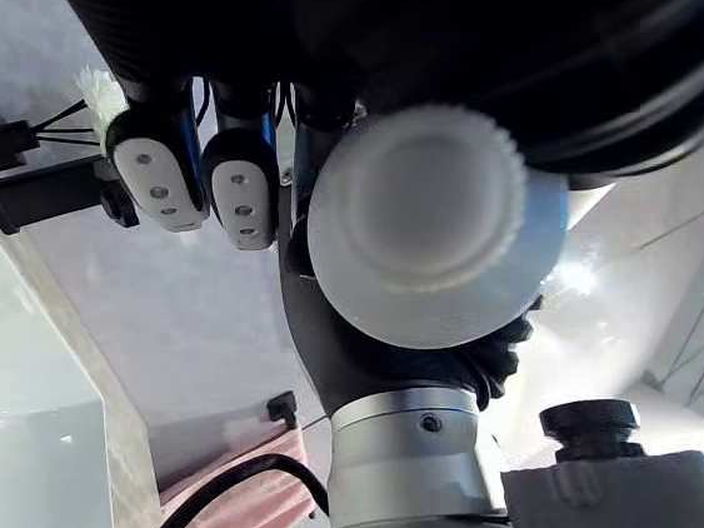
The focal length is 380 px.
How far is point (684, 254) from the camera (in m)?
1.150
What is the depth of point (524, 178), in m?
0.089
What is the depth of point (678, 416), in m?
1.287
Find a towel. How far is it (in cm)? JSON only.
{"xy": [246, 521], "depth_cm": 72.0}
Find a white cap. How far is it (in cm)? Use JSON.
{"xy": [418, 205], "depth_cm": 9.5}
